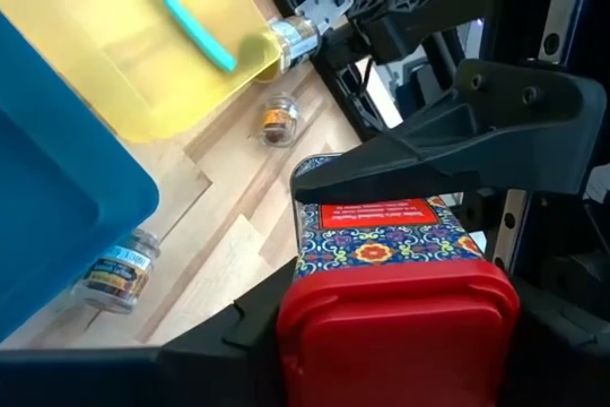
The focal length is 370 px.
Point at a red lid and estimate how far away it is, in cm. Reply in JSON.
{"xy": [394, 329], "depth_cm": 6.6}
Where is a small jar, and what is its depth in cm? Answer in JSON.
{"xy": [279, 111], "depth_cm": 43.0}
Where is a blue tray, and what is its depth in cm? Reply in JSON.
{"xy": [73, 196], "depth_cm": 27.2}
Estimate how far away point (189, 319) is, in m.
0.327
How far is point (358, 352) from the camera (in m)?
0.067
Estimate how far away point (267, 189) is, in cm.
43.4
